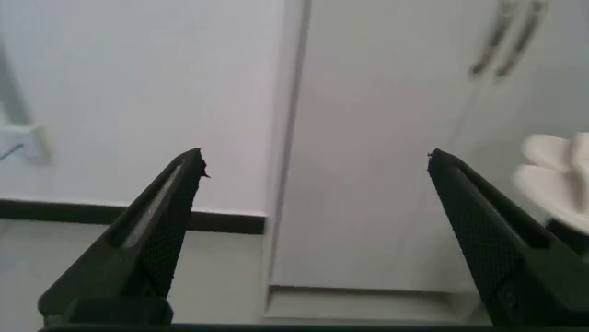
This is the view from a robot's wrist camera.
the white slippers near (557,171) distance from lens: 12.7 in.
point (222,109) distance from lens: 27.8 in.
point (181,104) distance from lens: 27.3 in.
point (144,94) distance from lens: 26.6 in.
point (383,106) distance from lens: 16.5 in.
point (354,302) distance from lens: 30.2 in.
